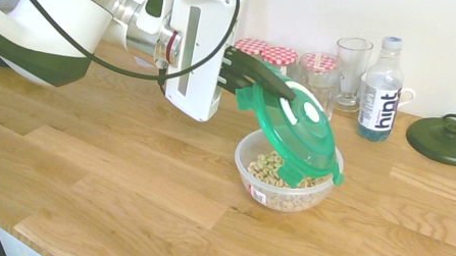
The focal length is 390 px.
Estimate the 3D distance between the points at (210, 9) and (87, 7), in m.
0.137
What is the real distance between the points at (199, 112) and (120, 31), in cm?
15.2
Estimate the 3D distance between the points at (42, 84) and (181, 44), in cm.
17.1
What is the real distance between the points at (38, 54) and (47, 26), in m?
0.032
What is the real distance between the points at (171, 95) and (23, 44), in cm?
21.1
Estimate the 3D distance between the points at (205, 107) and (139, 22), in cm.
14.4
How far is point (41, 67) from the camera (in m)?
0.421
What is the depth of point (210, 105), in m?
0.555
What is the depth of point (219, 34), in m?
0.469
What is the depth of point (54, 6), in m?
0.421
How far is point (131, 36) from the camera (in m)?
0.504
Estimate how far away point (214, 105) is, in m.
0.573
